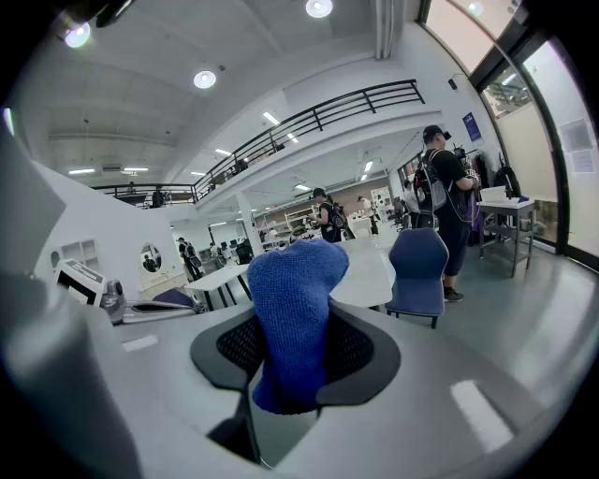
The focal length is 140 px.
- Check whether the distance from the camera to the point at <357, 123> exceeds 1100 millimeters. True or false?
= True.
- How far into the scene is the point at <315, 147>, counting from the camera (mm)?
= 2763
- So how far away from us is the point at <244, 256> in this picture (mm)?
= 4924
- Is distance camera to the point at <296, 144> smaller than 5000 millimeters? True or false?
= True.
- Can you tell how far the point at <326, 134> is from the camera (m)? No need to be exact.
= 2.55
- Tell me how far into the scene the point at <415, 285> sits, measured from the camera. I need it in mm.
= 861
